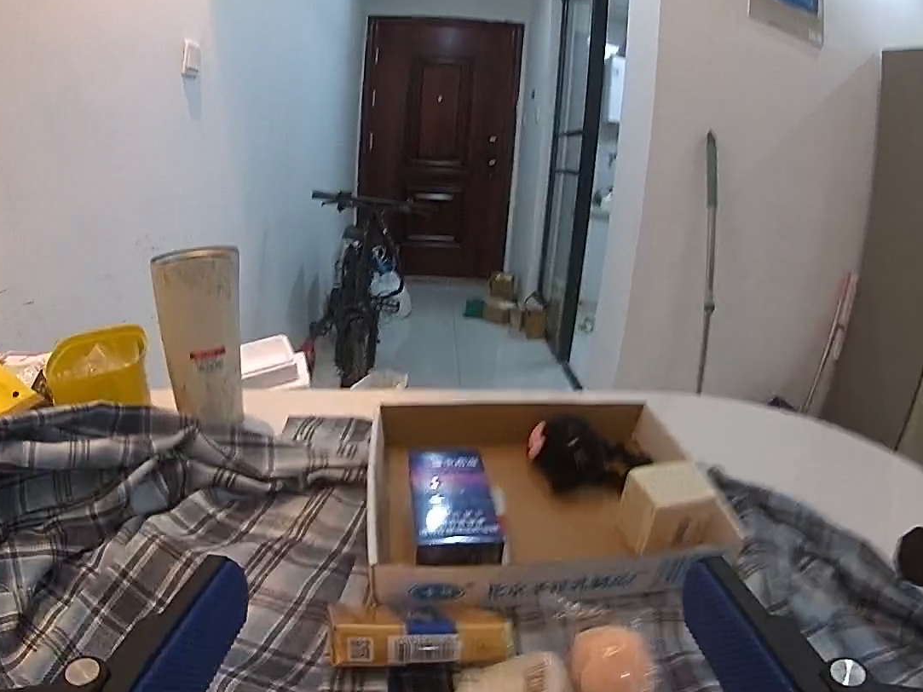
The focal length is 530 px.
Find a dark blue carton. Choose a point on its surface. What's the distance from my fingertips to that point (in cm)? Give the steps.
Where the fingertips would meet: pixel (465, 544), depth ≈ 13.1 cm
Dark blue carton: pixel (458, 527), depth ≈ 29.3 cm
Forward = object depth - fingertip depth = 29.3 - 13.1 = 16.2 cm
Right of the fingertips ≈ -0.4 cm
Down from the fingertips ≈ 3.3 cm
Total distance = √(forward² + right² + down²) = √(16.2² + (-0.4)² + 3.3²) = 16.5 cm
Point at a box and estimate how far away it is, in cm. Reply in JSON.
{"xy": [364, 635], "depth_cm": 21.8}
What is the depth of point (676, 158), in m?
1.351
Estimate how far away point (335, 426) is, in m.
0.478
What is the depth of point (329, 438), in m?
0.461
